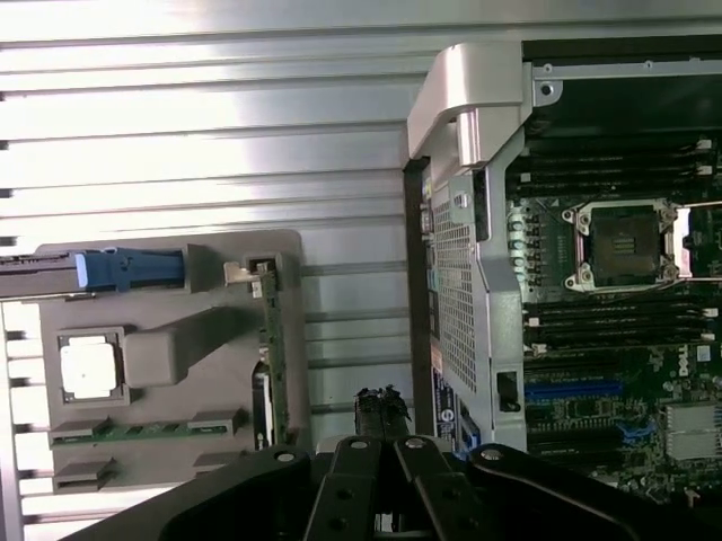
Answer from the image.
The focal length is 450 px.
Distance from camera: which is greater, the open computer case at (463, 102) or the gpu at (267, 362)? The gpu.
What's the distance to the spot at pixel (104, 457) from the camera position? Round it. Write numbers in words. Thirty-seven centimetres.
From where the camera is, is the grey holder at (169, 349) the more distant one compared to the spot at pixel (75, 302)? No.
The spot at pixel (93, 450) — depth? Round it. Write numbers in words. Thirty-seven centimetres.
